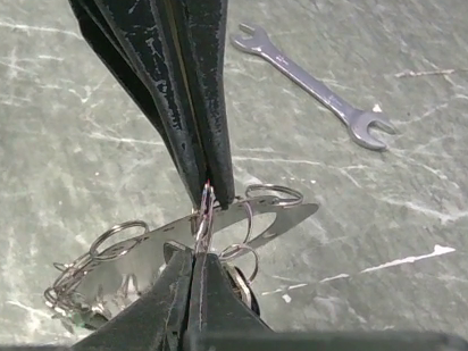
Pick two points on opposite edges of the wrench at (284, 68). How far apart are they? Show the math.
True span ≈ 18.9 cm
Edge pixels: (238, 35), (369, 128)
Span in the image = √((369 - 238)² + (128 - 35)²) = 161 px
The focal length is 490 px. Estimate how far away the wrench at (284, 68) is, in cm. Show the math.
Depth = focal length · true span / span in the image = 490 · 18.9 / 161 = 57.5 cm
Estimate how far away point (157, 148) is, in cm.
49.0
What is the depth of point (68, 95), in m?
0.51
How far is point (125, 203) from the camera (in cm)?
45.2
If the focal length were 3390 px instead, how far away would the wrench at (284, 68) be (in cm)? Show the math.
Depth = focal length · true span / span in the image = 3390 · 18.9 / 161 = 398.0 cm
